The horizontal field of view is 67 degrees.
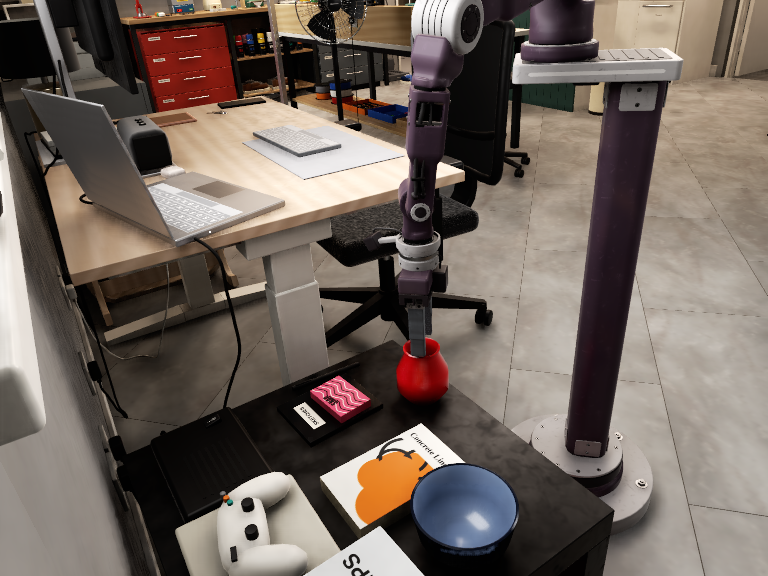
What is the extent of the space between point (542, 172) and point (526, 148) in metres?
0.54

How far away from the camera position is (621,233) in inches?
42.09

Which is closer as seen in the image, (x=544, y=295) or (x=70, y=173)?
(x=70, y=173)

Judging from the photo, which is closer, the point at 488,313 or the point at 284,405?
the point at 284,405

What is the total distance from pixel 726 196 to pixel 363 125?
112.41 inches

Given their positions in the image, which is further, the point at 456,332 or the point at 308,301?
the point at 456,332

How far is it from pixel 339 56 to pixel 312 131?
16.169 feet

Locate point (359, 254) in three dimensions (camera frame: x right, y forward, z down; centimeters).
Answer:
(-6.6, 155.6, -9.0)

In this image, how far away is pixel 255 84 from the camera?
5764mm

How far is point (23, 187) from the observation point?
1641mm

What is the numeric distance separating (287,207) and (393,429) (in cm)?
44.3

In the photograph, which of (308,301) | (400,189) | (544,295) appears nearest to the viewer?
(400,189)

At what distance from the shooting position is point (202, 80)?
5431 millimetres

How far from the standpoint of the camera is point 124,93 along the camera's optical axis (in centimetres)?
230.1

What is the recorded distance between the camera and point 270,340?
2064 mm

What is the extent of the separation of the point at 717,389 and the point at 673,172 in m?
2.06

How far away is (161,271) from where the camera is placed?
2375mm

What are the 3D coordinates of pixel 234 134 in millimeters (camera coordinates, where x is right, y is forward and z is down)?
(-415, 1600, -426)

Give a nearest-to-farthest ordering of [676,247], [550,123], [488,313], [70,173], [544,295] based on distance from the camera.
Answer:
[70,173] < [488,313] < [544,295] < [676,247] < [550,123]

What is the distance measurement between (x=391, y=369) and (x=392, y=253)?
0.55 m

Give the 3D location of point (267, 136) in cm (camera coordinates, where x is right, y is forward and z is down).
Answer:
(-30.2, 149.5, -39.3)

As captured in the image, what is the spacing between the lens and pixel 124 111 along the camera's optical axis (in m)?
2.33

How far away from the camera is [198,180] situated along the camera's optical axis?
119.9 centimetres
